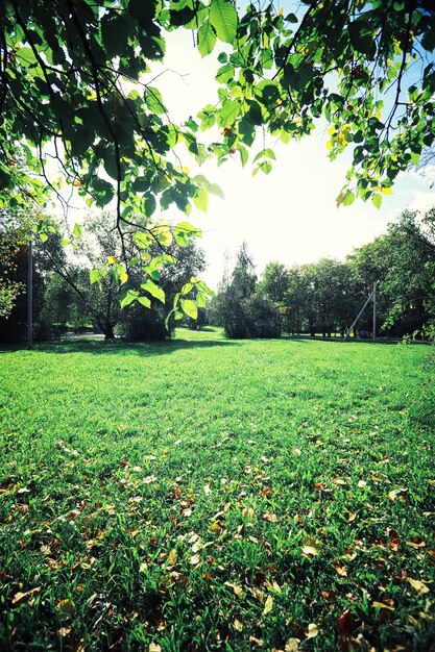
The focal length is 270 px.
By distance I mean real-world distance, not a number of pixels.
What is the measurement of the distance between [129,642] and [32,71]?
3949 millimetres

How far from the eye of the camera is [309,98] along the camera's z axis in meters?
2.42

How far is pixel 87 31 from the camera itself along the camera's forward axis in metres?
1.68

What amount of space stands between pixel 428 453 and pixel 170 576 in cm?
393

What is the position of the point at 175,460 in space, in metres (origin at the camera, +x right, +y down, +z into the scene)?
(-0.59, 1.91, 3.89)

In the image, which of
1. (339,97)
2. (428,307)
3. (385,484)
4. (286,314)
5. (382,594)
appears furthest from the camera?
(286,314)

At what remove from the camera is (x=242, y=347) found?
1833 centimetres

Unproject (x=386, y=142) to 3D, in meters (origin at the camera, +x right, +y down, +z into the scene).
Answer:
(1.73, -1.88, 2.81)

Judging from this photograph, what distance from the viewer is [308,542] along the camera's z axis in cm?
245

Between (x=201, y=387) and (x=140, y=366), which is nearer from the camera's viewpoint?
(x=201, y=387)

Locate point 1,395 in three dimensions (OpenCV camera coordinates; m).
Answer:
(-5.47, 1.76, 6.96)

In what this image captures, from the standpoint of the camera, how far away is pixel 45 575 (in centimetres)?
216

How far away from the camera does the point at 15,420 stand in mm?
5281

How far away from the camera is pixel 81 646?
1696 mm

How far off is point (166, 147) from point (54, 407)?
239 inches

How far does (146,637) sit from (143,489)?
1.59 meters

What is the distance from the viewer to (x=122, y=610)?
1934mm

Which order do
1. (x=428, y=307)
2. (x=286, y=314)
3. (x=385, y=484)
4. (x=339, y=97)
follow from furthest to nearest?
(x=286, y=314) > (x=428, y=307) > (x=385, y=484) > (x=339, y=97)

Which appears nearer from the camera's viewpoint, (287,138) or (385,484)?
(287,138)

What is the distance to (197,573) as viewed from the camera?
2.17m

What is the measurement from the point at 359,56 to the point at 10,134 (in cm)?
399

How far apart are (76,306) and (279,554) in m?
27.4
